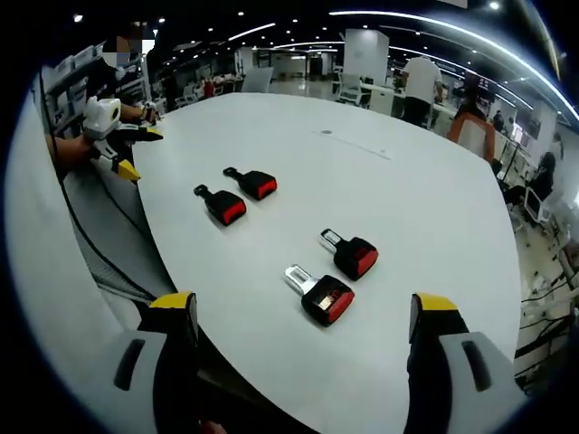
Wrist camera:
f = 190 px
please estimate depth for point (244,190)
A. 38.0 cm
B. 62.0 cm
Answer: A
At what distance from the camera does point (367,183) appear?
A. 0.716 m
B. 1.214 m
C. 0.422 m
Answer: C
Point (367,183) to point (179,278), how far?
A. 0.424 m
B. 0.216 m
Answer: A
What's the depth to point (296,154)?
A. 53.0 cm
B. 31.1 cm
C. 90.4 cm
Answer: A
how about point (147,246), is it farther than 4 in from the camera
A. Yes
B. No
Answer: A
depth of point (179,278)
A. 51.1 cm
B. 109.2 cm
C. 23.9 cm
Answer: C
